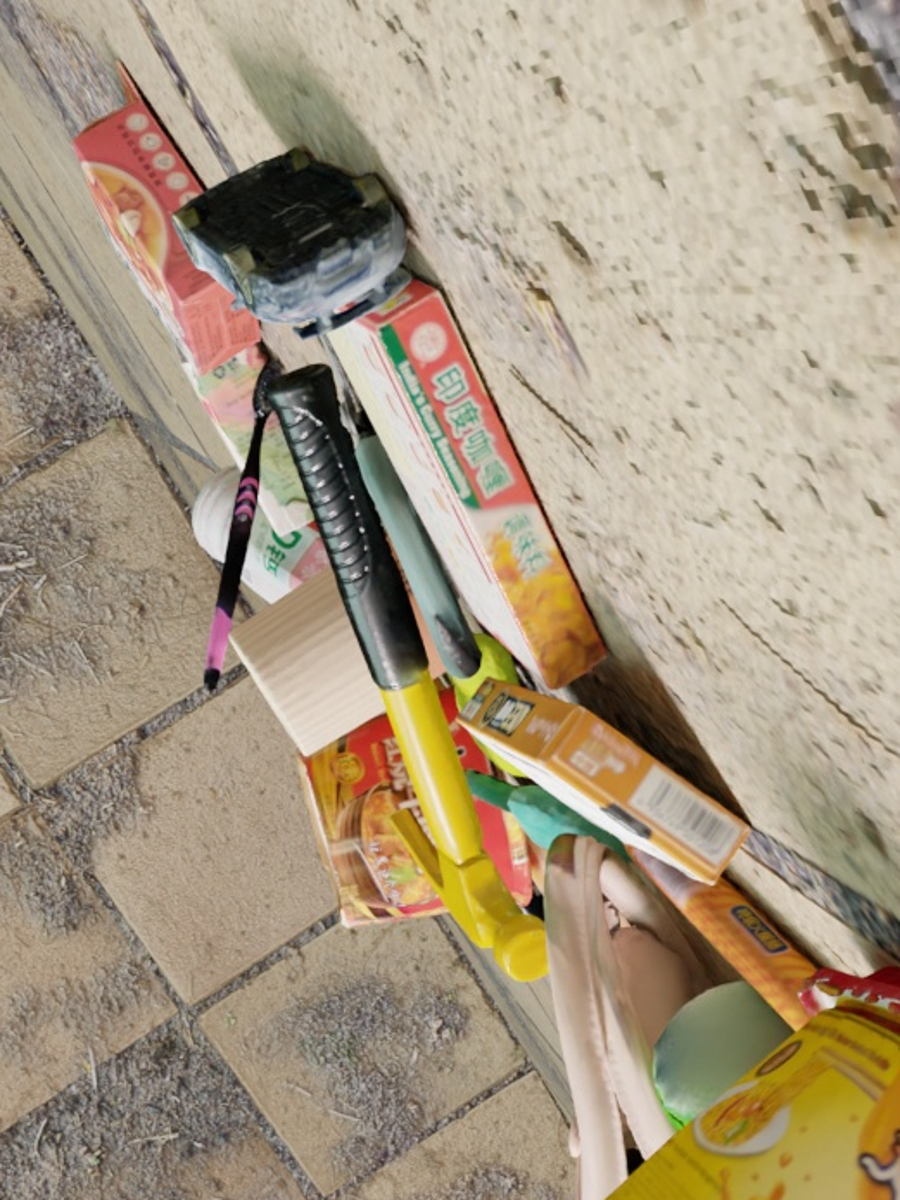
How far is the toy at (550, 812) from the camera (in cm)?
77.8
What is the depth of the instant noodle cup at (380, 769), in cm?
91.6
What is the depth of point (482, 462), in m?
0.547
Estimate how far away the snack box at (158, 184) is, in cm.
82.2
